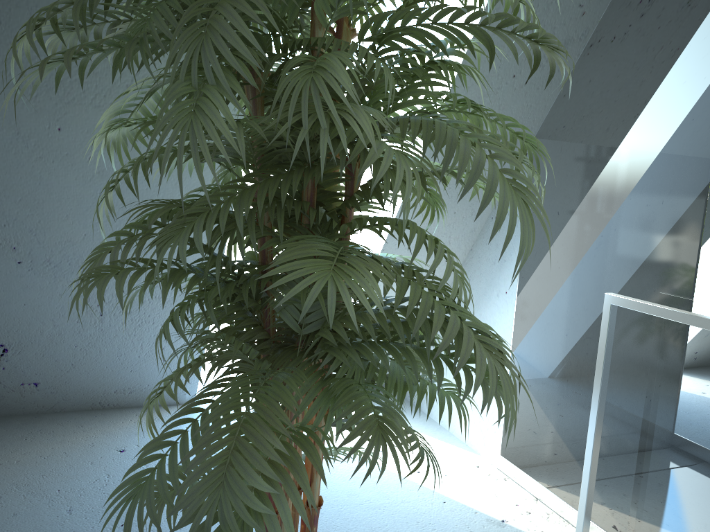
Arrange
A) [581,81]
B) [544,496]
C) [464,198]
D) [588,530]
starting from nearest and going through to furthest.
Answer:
[588,530] < [581,81] < [544,496] < [464,198]

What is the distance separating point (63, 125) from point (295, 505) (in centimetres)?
149

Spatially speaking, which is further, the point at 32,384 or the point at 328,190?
the point at 32,384

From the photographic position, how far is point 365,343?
1031 millimetres

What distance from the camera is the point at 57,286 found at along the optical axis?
2297 mm

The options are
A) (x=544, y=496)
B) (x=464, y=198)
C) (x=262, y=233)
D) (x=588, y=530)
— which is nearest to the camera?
(x=262, y=233)

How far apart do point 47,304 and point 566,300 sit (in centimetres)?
194

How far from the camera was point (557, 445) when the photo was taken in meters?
2.25

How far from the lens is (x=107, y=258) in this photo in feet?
7.43

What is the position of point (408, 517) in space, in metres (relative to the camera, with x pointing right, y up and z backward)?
(0.19, -0.88, -2.14)

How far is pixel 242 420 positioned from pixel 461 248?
2.01 m

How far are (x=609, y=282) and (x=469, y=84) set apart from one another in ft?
2.71

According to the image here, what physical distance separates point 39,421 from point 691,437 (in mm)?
2561

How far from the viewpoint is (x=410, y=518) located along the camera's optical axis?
7.02 ft

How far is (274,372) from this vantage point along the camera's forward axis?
1.04 m

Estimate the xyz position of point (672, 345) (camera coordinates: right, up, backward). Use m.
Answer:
(0.93, -0.23, -1.80)

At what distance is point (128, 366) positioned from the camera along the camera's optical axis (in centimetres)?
274

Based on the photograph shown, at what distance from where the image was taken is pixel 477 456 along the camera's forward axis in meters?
2.68

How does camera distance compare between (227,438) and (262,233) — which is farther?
(262,233)

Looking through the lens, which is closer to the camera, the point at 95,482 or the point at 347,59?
the point at 347,59

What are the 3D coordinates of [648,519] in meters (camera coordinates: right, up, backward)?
(0.89, -0.77, -1.87)

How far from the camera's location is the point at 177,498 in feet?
3.88

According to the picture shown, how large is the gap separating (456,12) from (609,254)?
1.25m
